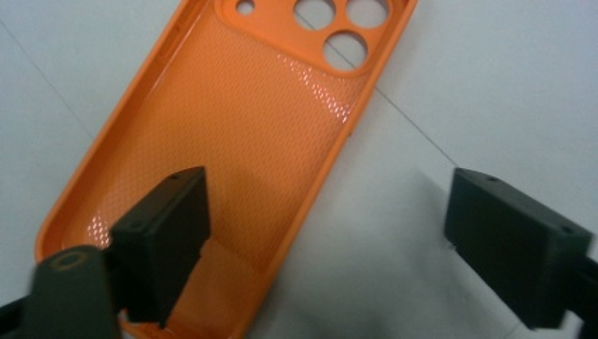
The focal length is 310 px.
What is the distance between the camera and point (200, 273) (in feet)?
0.339

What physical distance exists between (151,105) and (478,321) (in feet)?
0.444

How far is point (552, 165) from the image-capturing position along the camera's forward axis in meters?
0.107

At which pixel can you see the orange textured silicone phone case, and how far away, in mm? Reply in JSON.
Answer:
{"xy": [233, 133], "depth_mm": 111}

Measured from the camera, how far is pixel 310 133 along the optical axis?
0.361 feet

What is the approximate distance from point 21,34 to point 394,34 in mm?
147

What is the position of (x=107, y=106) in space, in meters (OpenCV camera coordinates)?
(-0.073, -0.024, 0.117)

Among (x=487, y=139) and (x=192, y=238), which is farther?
(x=487, y=139)

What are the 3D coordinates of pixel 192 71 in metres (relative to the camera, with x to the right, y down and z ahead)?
(-0.040, -0.037, 0.115)

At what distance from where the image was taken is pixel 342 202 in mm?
108

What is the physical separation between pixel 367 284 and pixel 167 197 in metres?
0.070

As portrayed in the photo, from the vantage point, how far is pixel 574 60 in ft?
0.372

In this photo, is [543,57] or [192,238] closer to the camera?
[192,238]

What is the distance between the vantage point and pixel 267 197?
107 mm

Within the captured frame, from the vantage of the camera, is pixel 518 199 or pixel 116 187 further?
pixel 116 187

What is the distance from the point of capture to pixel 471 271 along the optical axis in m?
0.102

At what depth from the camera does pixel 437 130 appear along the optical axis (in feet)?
0.363

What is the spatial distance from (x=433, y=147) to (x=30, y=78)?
157 millimetres
